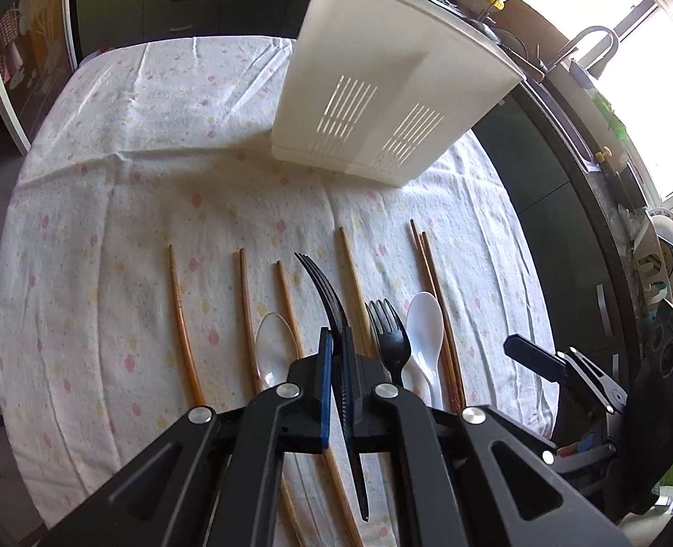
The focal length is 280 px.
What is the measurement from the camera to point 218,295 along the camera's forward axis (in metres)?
0.17

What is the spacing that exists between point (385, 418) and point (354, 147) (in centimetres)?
19.1

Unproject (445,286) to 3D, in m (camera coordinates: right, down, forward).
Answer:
(0.097, 0.012, 0.237)

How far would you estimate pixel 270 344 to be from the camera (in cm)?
17.1

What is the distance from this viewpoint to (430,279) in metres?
0.23

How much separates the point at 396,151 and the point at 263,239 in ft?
0.41

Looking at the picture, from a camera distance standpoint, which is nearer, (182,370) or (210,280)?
(182,370)

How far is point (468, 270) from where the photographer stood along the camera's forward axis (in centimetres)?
25.5

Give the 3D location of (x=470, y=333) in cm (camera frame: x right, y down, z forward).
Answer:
(12.3, 5.6, 23.2)

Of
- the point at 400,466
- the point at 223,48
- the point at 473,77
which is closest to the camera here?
the point at 400,466

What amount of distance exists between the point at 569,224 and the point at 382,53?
0.60 meters

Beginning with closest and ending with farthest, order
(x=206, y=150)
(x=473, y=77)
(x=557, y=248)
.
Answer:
(x=473, y=77) → (x=206, y=150) → (x=557, y=248)

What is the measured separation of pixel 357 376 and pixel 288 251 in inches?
4.89

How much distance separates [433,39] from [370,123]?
0.08 metres

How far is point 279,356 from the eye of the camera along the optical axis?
0.558 ft

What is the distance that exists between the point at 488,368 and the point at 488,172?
0.27 metres

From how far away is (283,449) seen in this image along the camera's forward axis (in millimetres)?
67

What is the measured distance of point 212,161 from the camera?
0.638ft

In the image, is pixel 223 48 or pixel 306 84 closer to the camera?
pixel 306 84

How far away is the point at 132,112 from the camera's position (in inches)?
7.07

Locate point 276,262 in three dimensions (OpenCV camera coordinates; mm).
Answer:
(-41, -7, 190)

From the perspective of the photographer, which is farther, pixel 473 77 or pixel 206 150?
pixel 206 150

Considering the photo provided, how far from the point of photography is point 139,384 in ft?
0.43
